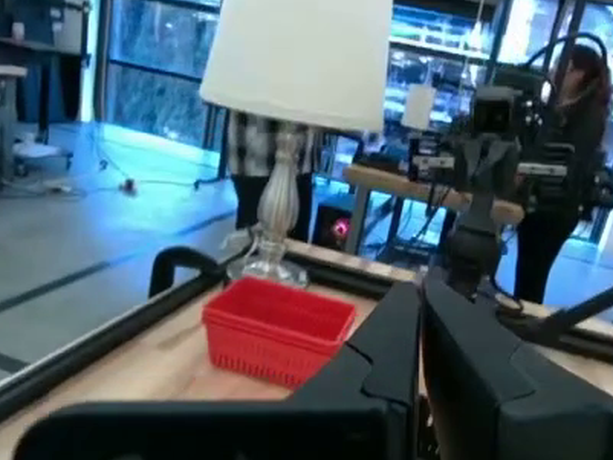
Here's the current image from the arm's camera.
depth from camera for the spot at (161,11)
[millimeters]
approximately 5061 mm
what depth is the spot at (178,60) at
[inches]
approximately 202.9 in
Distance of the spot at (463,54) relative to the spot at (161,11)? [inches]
approximately 118.3 in
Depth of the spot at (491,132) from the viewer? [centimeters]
approximately 54.2 cm
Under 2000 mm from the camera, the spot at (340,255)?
yes
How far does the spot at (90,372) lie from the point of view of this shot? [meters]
approximately 0.547 m
